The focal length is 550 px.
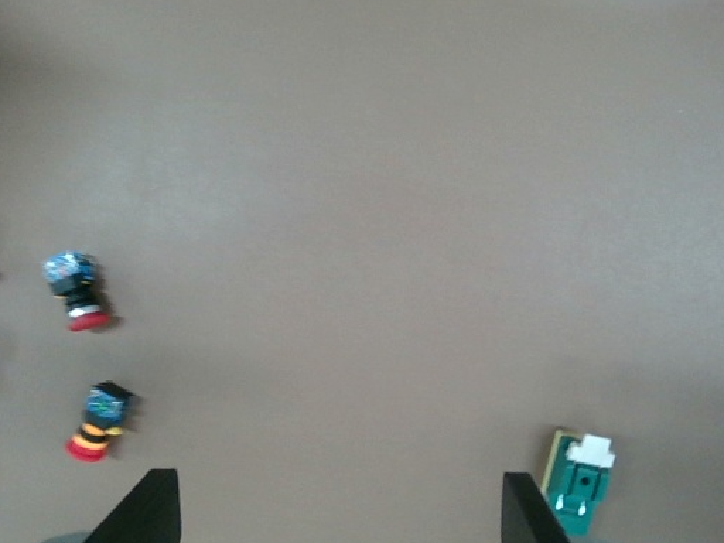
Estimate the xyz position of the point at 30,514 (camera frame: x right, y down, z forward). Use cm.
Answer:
(-35.9, 26.3, 58.6)

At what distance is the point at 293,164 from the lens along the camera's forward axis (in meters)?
0.555

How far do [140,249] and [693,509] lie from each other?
618mm

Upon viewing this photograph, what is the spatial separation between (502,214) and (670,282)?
0.579 ft

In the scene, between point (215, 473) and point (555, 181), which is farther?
point (215, 473)

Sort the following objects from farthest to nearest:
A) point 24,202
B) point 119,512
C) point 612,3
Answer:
point 24,202
point 612,3
point 119,512

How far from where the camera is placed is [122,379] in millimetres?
574

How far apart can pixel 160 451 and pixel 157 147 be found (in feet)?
1.035

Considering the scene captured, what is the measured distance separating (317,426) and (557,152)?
36.3 centimetres

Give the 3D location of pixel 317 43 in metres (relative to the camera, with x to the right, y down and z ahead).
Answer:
(-0.044, -0.225, 0.551)

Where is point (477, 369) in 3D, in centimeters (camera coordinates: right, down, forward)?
(11.5, 9.8, 54.1)

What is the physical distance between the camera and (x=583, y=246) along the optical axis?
20.89 inches

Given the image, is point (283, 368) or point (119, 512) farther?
point (283, 368)

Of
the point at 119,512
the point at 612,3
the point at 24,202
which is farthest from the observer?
the point at 24,202

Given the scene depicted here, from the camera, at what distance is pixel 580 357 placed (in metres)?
0.532

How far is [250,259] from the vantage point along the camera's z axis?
56.0 centimetres

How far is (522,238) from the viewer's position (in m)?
0.536

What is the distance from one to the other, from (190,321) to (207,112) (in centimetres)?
21.3

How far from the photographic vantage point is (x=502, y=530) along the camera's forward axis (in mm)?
151

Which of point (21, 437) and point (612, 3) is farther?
point (21, 437)

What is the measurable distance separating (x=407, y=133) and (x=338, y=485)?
36.3 cm

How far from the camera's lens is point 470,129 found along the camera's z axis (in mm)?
539

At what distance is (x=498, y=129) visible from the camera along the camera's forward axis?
1.759 ft
